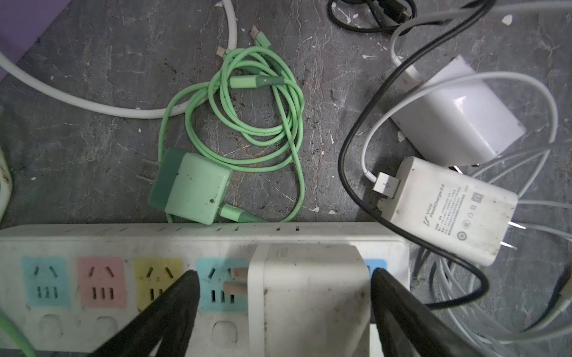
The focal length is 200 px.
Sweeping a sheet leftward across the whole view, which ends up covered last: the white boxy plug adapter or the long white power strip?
The long white power strip.
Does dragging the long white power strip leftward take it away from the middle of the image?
Yes.
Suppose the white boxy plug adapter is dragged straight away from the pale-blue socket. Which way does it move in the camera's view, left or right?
Right.
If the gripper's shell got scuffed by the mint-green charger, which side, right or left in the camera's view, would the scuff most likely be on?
Left.
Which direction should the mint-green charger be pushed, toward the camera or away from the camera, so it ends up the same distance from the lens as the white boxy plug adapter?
Toward the camera.
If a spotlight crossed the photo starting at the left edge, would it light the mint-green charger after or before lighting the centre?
Before.
